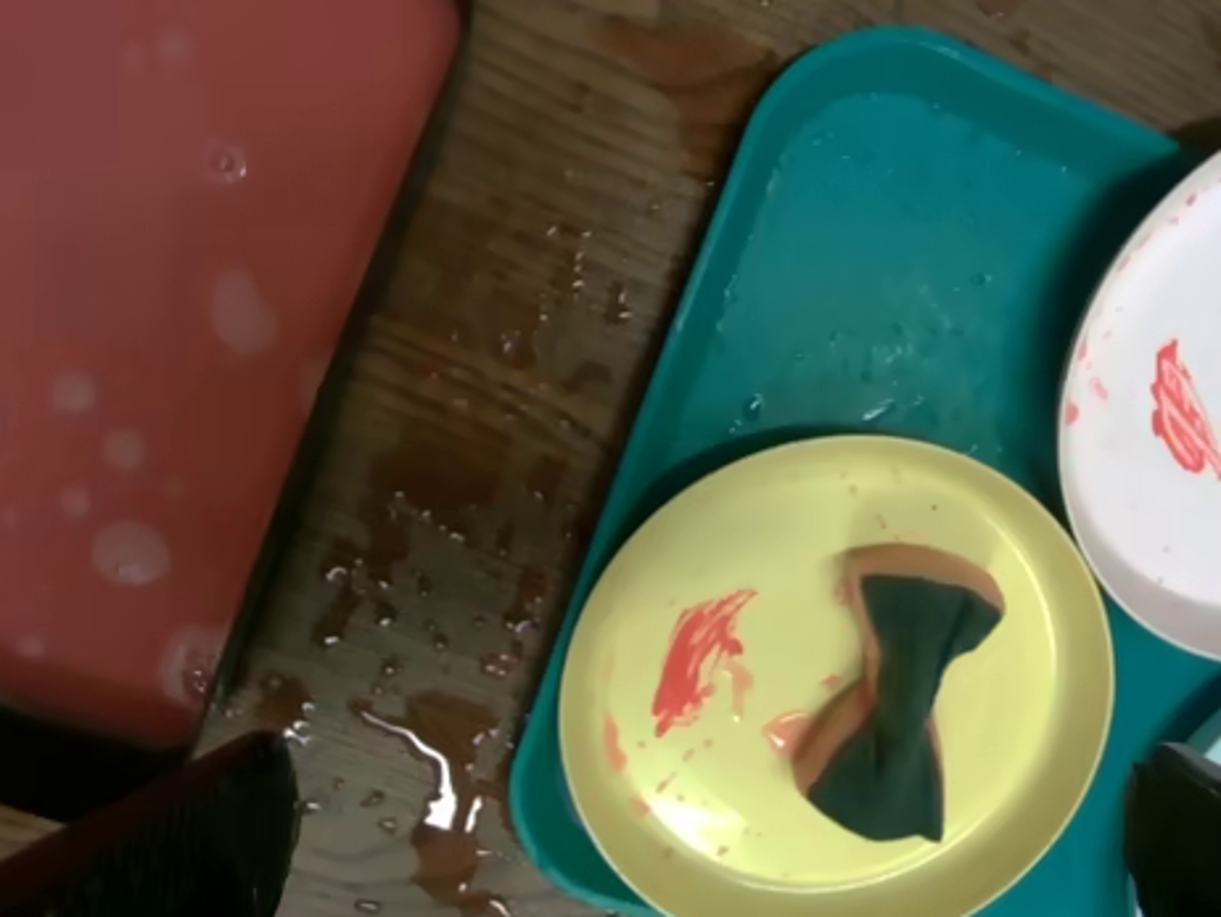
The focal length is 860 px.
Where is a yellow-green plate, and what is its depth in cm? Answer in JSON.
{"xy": [714, 836], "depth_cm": 30.7}
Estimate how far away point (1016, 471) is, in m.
0.294
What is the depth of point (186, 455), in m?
0.261
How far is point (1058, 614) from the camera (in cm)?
29.5
